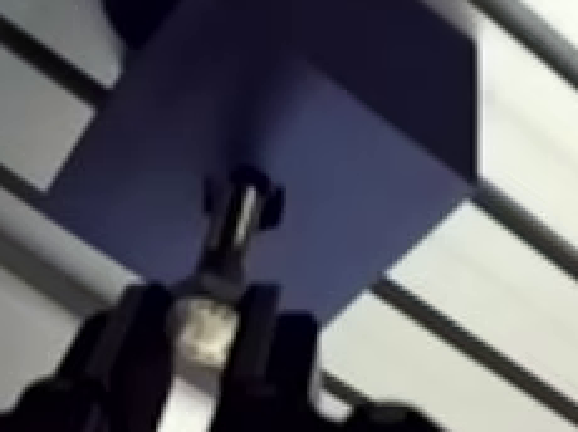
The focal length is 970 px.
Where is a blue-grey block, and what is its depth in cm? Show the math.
Position in the image: (302, 71)
Edge pixels: (128, 62), (472, 155)
Apparent span = √((472 − 128)² + (155 − 62)²) = 356 px
Real span ≈ 7.8 cm
Depth = focal length × real span ÷ apparent span = 970 × 7.8 ÷ 356 = 21.3 cm
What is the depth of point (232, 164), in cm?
20.9
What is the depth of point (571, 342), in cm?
32.7
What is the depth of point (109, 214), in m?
0.219
